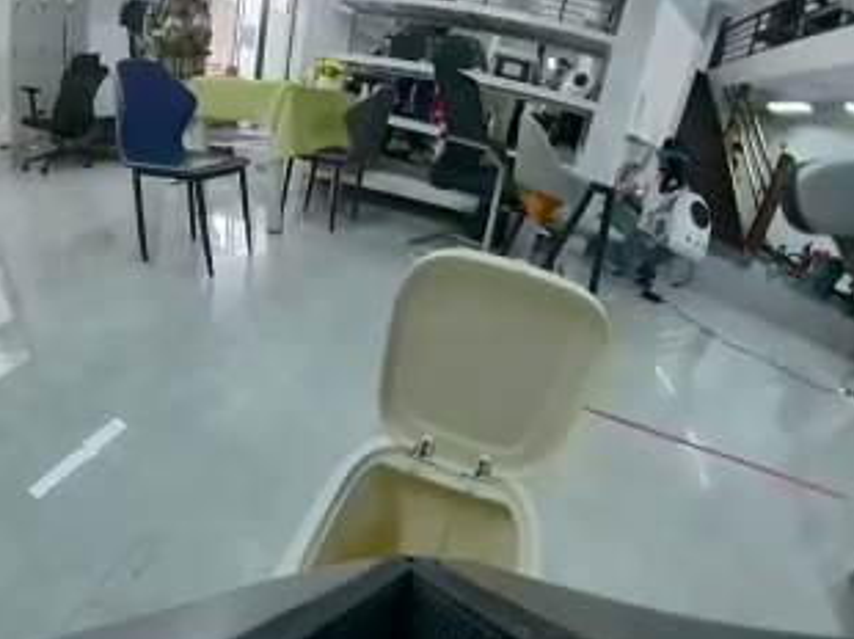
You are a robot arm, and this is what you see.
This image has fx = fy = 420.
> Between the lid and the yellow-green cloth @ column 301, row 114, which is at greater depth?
the yellow-green cloth
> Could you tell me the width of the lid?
0.185 metres
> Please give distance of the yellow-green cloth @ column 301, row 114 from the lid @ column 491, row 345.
1.980 metres
